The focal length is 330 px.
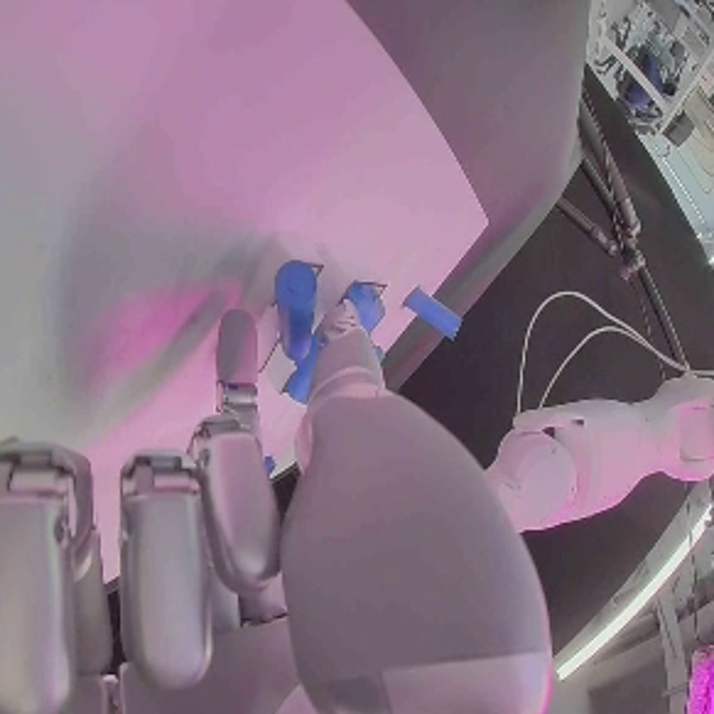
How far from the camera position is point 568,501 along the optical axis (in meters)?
0.321

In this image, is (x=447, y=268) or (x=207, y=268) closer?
(x=207, y=268)

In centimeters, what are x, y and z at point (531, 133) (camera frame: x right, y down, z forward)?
(14.8, -15.0, 24.3)

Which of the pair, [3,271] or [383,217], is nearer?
[3,271]

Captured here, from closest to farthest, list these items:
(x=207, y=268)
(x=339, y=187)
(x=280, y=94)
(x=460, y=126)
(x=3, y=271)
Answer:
1. (x=3, y=271)
2. (x=280, y=94)
3. (x=207, y=268)
4. (x=339, y=187)
5. (x=460, y=126)

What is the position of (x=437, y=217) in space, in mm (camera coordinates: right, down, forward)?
(55, -75, 217)

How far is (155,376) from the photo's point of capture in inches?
4.41

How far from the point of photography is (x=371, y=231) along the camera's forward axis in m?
0.166

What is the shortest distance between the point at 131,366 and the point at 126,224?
4.8 centimetres

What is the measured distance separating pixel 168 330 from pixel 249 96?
67 mm

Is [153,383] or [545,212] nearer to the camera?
[153,383]

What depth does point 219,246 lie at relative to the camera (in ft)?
0.322

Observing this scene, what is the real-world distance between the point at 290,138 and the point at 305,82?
0.015 metres

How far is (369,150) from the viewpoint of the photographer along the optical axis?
0.122 meters

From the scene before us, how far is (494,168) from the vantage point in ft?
0.771

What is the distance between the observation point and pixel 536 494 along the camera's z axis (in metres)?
0.328

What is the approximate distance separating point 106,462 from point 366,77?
0.162 m

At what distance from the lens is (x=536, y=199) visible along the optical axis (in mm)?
440

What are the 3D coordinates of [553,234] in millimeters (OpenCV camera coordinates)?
(415, -214, 639)

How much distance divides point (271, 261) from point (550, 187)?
51.3cm

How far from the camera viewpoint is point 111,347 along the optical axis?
86 millimetres

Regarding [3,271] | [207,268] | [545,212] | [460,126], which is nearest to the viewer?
[3,271]

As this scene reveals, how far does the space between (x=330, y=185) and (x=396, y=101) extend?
3.6 cm
